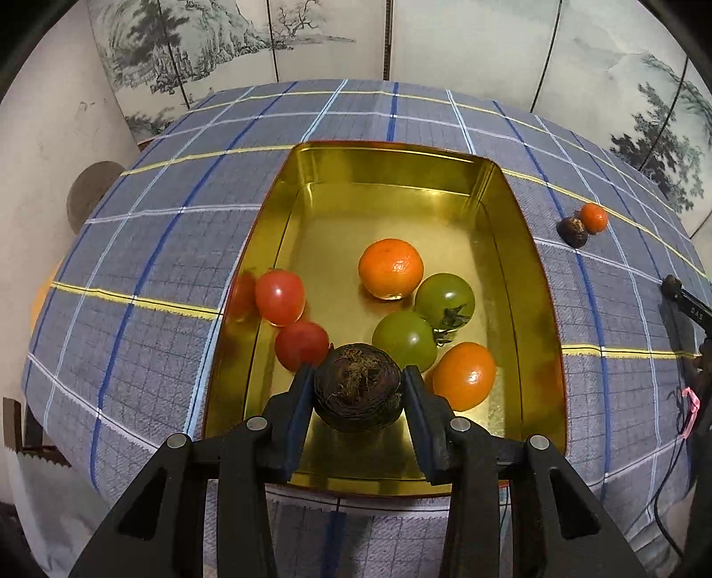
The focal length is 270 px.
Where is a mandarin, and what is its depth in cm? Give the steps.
Location: (390, 268)
Opposite edges: (360, 280), (421, 259)
Apparent span = sqrt((421 - 360)^2 + (280 - 259)^2) = 65 px
Physical span ≈ 4.0 cm
Distance from the camera = focal length * physical span / apparent span = 270 * 4.0 / 65 = 16.6 cm
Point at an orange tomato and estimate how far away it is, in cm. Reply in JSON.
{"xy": [464, 376], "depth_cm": 12.9}
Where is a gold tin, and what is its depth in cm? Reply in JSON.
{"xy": [392, 165], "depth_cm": 21.7}
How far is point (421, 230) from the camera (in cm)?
21.4
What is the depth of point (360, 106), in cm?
34.2
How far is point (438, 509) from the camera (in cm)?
11.8
